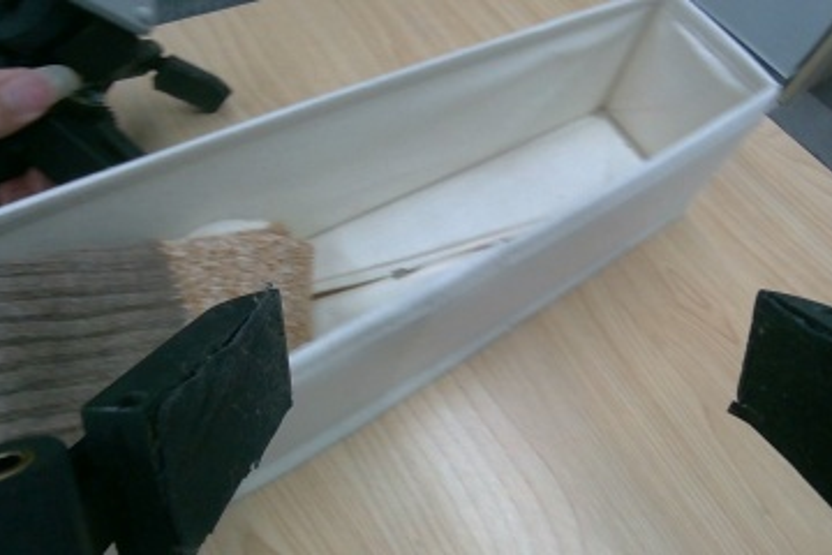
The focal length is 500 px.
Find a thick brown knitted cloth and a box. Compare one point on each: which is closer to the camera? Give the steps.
Thick brown knitted cloth: pixel (84, 306), depth ≈ 17.7 cm
Box: pixel (479, 172), depth ≈ 32.7 cm
Comparison: 17.7 < 32.7
Answer: thick brown knitted cloth
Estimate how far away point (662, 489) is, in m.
0.256
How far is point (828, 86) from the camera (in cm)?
137.5
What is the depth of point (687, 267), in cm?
32.5
